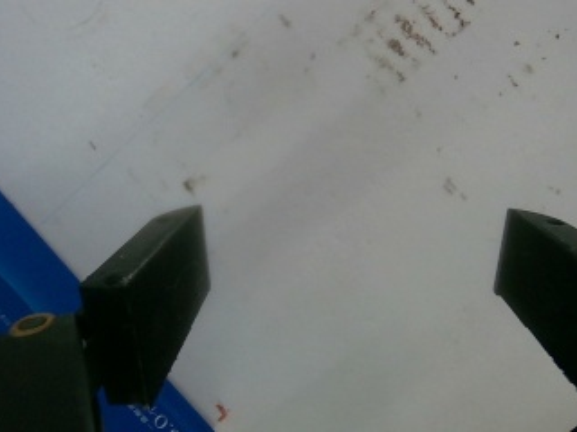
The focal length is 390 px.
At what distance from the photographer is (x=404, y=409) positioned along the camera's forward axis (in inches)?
8.94

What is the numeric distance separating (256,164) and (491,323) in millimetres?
162

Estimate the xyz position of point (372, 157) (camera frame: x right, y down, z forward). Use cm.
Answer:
(4.6, -3.2, 21.3)

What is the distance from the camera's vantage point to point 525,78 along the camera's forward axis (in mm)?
202

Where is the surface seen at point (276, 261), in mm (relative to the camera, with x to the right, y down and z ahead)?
(-6, 26, 223)

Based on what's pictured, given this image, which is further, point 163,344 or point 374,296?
point 374,296

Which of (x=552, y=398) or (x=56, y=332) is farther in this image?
(x=552, y=398)

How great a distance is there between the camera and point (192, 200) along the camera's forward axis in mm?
222

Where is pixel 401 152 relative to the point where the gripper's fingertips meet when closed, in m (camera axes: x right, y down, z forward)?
(0.045, -0.043, 0.098)

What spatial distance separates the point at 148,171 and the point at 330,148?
0.334 ft

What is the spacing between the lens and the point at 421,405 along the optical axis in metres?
0.23

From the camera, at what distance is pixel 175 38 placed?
8.43 inches

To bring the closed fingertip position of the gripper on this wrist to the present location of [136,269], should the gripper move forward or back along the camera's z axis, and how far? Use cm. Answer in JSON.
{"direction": "back", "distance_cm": 3.9}

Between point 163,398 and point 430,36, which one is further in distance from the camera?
point 163,398

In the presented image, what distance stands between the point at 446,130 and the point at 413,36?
5.3 centimetres

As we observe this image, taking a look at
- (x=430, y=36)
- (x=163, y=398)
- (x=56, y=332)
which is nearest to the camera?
(x=56, y=332)

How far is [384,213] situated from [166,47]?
14.9cm

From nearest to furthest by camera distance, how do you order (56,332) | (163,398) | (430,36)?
(56,332)
(430,36)
(163,398)

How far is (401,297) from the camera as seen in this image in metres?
0.22

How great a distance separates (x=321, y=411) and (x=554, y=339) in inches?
7.05

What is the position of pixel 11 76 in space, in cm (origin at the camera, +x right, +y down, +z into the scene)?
(-15.1, -7.7, 22.3)

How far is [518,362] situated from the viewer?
21.9cm

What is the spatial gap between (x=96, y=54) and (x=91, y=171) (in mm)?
64

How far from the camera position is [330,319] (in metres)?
0.22

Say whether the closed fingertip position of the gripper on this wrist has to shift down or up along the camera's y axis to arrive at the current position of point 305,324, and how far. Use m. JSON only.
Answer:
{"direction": "down", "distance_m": 0.055}

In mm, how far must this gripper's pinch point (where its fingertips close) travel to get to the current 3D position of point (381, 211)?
109

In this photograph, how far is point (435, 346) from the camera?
0.727 feet
